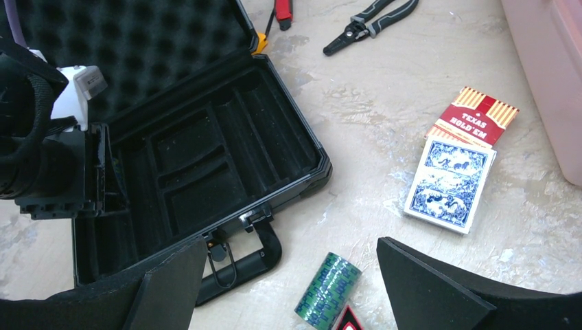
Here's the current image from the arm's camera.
- The blue card deck near (449,184) — how far ahead of the fingertips along the approach axis (m)? Answer in JSON.
- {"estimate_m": 0.131}
- Which way should the end effector shift to line up with the blue card deck near (449,184), left or right? Answer in JSON.
- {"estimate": "right"}
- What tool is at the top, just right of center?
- It is a pair of pliers or a similar hand tool with dark handles.
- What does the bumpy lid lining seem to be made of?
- It seems to be made of dark foam.
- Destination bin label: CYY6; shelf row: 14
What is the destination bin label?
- The destination bin label is CYY6.
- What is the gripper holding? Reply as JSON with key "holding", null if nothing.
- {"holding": null}
